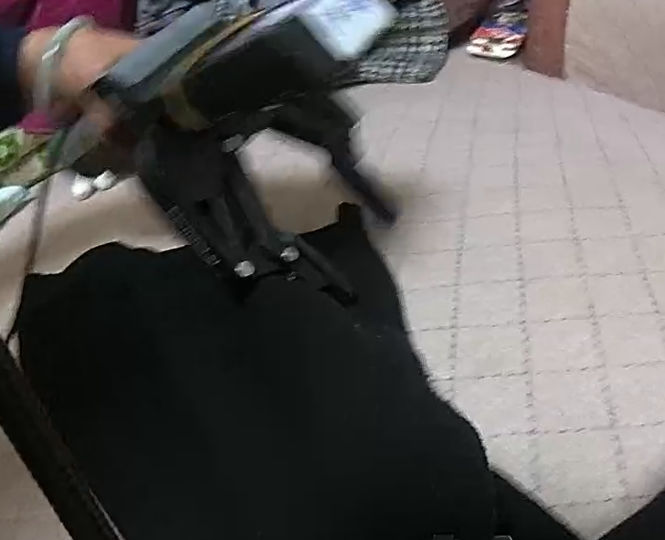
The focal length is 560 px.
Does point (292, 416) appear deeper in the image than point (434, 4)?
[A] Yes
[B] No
B
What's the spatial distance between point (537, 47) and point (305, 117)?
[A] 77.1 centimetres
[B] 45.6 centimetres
B
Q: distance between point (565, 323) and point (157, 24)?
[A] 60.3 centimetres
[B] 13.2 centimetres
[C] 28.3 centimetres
A
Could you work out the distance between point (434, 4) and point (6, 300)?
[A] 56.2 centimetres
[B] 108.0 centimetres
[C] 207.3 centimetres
A
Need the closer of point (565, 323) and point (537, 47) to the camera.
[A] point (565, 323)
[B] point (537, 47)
A
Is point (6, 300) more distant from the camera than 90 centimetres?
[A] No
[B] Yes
A
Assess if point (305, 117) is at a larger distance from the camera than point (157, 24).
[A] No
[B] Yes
A
